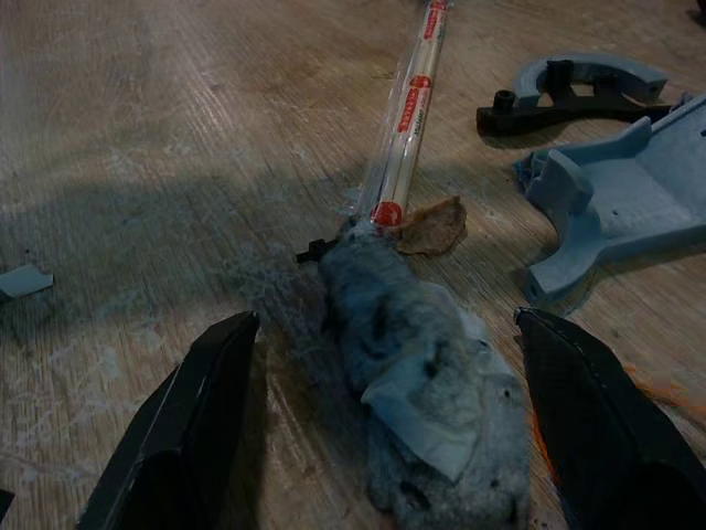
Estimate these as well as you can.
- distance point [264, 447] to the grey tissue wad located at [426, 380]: 0.039 m
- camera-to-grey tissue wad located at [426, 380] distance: 0.084 m
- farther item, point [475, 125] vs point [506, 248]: point [475, 125]
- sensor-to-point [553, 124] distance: 0.171 m
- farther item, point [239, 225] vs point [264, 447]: point [239, 225]
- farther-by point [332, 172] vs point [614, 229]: 0.029 m
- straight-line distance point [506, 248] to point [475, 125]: 0.065 m
